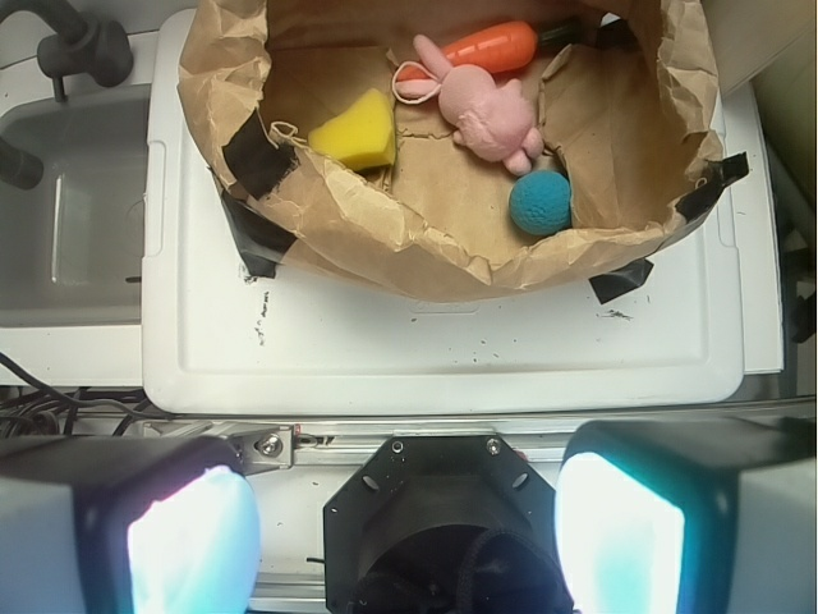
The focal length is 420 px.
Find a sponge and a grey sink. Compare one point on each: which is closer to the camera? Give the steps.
Sponge: at (354, 132), depth ≈ 24.8 cm
Grey sink: at (70, 218), depth ≈ 31.8 cm
Compare the depths: 24.8 < 31.8
Closer to the camera: sponge
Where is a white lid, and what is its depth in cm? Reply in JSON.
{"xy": [435, 352], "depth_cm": 27.0}
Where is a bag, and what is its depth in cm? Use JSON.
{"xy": [422, 250], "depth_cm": 15.7}
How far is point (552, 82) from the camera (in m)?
0.27
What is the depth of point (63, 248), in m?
0.31
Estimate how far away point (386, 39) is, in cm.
28.2
